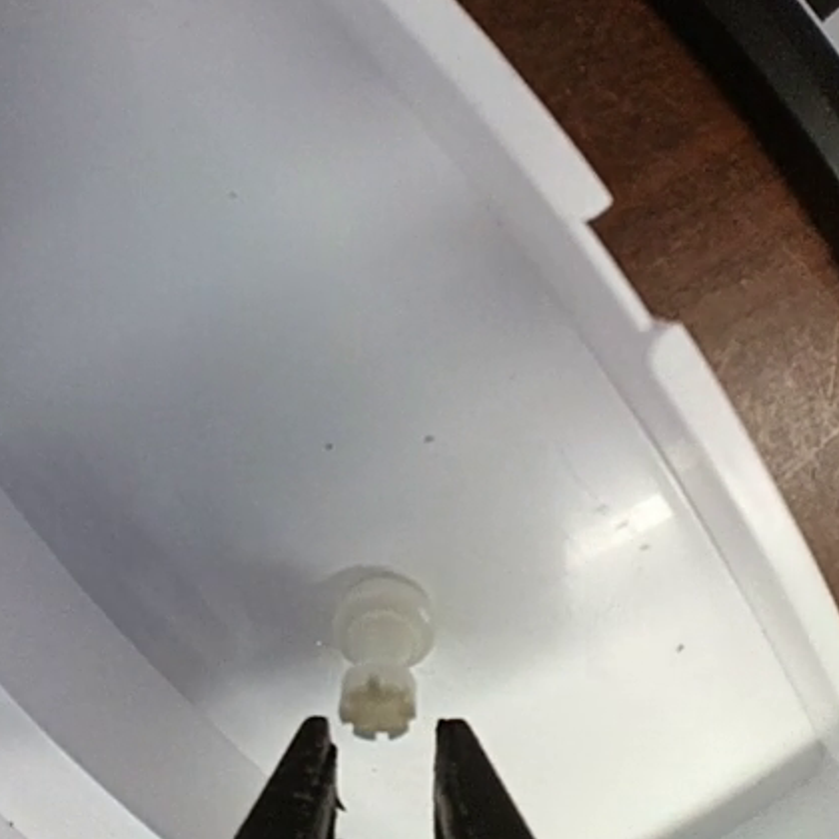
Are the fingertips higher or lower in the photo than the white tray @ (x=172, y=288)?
lower

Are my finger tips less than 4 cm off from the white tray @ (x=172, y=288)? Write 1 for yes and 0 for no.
0

